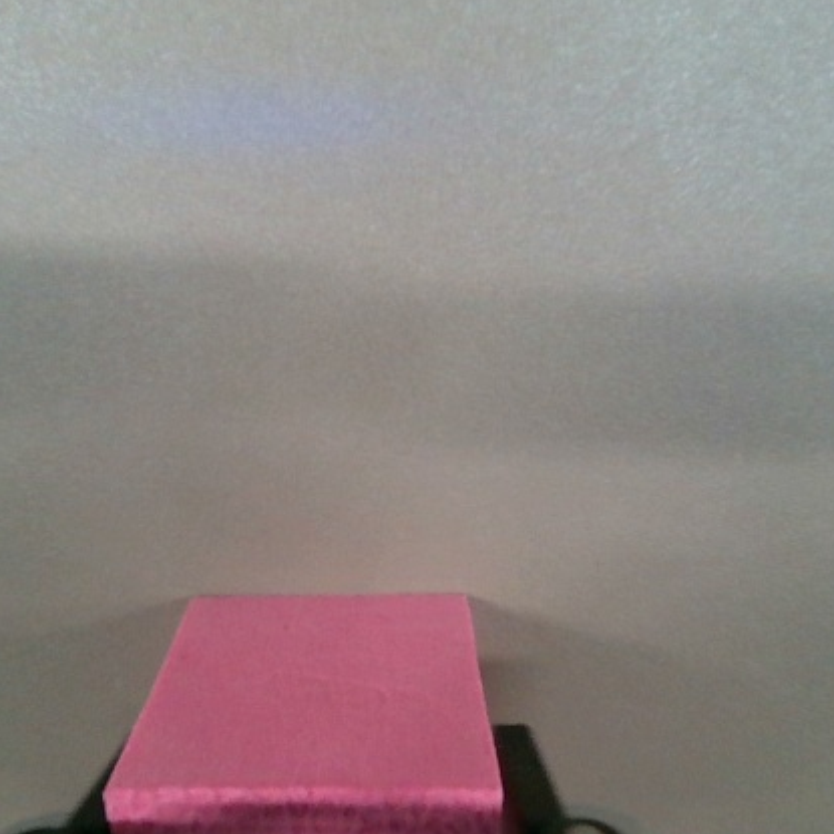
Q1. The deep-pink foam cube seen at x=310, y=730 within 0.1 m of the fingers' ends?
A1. yes

